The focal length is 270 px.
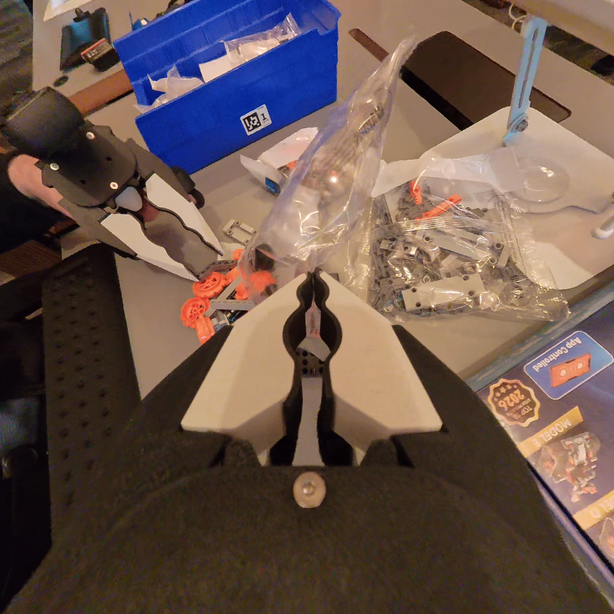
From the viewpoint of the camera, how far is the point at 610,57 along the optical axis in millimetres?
1199

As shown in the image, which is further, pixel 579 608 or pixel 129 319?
pixel 129 319

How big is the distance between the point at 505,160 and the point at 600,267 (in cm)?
14.0

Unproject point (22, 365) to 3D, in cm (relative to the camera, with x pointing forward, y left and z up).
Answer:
(33.5, 33.6, -6.9)

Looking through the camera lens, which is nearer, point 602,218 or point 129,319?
point 602,218

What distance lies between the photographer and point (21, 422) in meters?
0.311

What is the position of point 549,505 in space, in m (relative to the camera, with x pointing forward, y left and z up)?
(0.170, -0.151, -0.123)

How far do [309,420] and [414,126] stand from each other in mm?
401

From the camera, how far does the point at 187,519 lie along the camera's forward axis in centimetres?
4.7

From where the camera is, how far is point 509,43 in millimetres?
387

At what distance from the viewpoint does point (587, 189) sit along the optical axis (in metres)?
0.283

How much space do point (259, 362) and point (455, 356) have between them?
0.794 ft

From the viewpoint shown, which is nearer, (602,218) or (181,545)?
(181,545)

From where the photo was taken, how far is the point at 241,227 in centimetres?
36.5

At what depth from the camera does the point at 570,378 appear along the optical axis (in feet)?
0.613

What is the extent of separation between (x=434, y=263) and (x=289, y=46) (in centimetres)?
31.5

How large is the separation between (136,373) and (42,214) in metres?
0.219

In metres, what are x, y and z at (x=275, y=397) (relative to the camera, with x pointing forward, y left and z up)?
(0.071, 0.008, -0.023)

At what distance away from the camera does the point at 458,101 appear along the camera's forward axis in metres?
0.369

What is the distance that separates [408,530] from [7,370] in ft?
1.486

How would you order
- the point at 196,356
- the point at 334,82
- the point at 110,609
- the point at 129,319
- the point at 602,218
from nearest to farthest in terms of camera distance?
the point at 110,609
the point at 196,356
the point at 602,218
the point at 129,319
the point at 334,82

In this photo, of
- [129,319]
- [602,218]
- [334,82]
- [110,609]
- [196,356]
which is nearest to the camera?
[110,609]

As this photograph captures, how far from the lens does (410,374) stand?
3.02 inches
